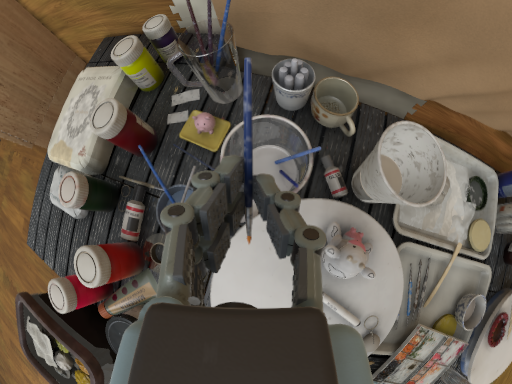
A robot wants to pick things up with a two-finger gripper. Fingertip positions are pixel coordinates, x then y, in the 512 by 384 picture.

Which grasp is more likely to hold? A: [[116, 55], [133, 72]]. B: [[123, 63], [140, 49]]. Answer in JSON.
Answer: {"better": "A", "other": "too_narrow"}

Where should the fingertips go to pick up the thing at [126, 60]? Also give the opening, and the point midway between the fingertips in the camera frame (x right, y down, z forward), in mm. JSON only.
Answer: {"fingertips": [[115, 71], [148, 42]], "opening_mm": 81, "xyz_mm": [-236, -257, 336]}

